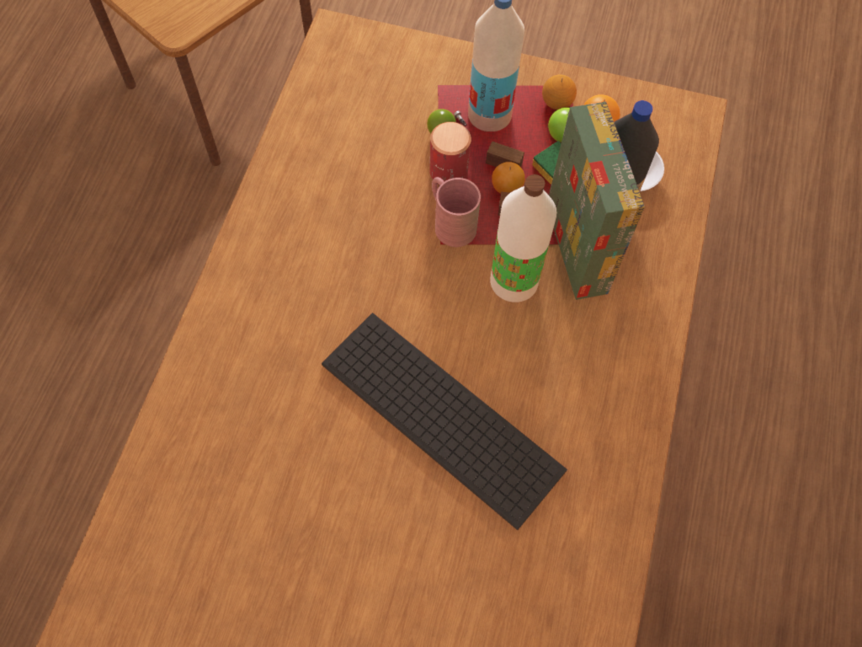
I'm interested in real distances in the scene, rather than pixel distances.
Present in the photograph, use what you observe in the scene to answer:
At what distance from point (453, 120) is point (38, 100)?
4.804ft

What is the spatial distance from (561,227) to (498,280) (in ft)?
0.528

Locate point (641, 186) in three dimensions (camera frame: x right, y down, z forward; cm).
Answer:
(36.6, -23.8, 156.8)

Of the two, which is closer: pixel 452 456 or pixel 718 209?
pixel 452 456

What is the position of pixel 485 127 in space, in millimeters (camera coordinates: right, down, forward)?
(107, -385, 1772)

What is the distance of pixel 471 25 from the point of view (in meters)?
2.732

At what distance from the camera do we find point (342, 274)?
1.640m

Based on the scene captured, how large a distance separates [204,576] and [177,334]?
0.427m

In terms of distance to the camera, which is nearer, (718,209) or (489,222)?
(489,222)

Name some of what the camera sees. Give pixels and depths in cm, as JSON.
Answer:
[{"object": "bottle", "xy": [523, 241], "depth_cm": 143.2}]

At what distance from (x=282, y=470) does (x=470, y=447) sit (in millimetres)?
311

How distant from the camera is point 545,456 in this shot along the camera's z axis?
4.869 ft

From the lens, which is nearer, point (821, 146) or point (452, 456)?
point (452, 456)

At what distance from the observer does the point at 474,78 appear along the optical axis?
167.7cm

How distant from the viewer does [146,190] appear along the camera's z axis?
245.7 centimetres

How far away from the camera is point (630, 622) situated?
138.7cm

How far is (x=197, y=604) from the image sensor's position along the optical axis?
1387 mm

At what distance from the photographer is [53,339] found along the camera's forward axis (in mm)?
2262
